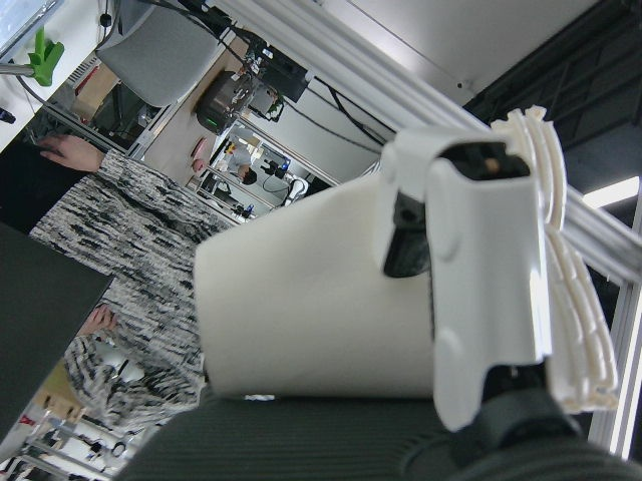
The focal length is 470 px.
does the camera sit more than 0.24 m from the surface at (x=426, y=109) Yes
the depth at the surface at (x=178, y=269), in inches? Approximately 47.5 in
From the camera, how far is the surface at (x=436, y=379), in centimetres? Approximately 10.4 cm
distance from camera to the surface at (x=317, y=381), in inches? Approximately 5.4 in
